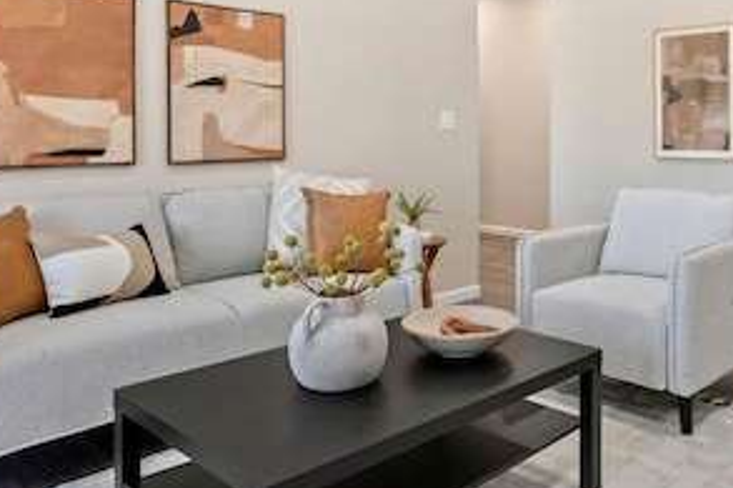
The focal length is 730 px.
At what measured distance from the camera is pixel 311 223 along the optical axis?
11.3 ft

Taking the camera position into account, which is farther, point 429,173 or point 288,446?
point 429,173

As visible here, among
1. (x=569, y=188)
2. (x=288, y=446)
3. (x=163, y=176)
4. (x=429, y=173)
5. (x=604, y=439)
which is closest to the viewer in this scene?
(x=288, y=446)

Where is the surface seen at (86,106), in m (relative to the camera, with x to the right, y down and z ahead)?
(-1.21, -0.63, 3.40)

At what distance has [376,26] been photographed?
14.0ft

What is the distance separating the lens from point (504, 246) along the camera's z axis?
709cm

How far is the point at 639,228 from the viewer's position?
3325mm

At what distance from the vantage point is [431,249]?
12.6 ft

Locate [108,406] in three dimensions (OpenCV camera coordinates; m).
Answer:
(-0.84, 0.52, 2.73)

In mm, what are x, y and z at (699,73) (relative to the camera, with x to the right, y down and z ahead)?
(2236, -1131, 4521)

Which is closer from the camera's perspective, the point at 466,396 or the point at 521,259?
the point at 466,396

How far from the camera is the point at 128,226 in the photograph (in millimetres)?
3299

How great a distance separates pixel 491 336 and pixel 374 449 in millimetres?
609

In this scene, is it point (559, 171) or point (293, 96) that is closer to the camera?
point (293, 96)

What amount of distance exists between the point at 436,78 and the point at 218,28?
1.46m

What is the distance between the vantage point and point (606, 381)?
334 cm

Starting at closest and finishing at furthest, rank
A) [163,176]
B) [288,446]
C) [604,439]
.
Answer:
[288,446] → [604,439] → [163,176]

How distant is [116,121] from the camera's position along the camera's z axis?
11.4 feet

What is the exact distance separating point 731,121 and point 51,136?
12.6 ft

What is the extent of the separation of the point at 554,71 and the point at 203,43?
2.91m

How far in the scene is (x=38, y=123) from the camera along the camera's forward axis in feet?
10.8

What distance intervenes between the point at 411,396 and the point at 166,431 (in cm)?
61

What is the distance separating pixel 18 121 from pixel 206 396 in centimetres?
177
